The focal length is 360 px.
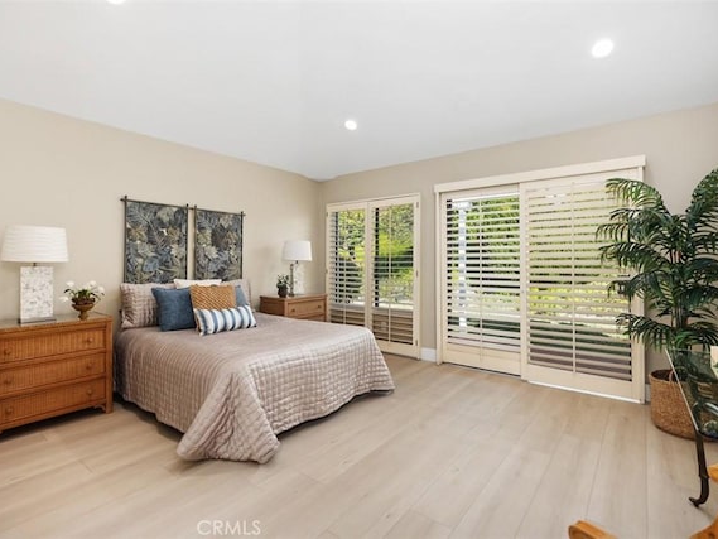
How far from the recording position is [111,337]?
2869 mm

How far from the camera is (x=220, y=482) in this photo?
1933mm

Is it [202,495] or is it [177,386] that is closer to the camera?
[202,495]

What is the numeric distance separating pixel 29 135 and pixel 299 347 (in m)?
2.77

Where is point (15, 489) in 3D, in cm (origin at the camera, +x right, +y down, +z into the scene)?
(-180, 115, 188)

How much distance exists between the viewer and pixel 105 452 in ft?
7.37

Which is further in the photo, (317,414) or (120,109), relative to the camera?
(120,109)

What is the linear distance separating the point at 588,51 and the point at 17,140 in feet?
14.3

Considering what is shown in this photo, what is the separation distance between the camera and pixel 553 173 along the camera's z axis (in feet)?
11.4

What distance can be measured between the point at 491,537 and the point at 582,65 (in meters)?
3.13

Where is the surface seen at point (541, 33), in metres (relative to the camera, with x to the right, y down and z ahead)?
(1.27, -1.64, 2.49)

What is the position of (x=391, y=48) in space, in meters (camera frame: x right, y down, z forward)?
(0.25, -1.69, 2.75)

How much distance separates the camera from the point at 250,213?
4.52 meters

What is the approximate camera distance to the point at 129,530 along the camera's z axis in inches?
61.9

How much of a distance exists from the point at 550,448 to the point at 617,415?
944 millimetres

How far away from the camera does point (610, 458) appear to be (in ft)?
7.19

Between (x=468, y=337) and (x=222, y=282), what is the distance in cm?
289

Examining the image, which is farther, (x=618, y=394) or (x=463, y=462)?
(x=618, y=394)

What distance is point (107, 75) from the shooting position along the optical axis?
9.18ft

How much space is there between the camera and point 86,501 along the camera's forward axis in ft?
5.84

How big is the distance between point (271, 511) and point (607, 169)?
3636mm

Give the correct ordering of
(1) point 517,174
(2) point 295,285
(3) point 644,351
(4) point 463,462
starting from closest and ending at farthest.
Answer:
1. (4) point 463,462
2. (3) point 644,351
3. (1) point 517,174
4. (2) point 295,285

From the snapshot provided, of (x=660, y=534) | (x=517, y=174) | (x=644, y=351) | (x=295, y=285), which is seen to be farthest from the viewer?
(x=295, y=285)
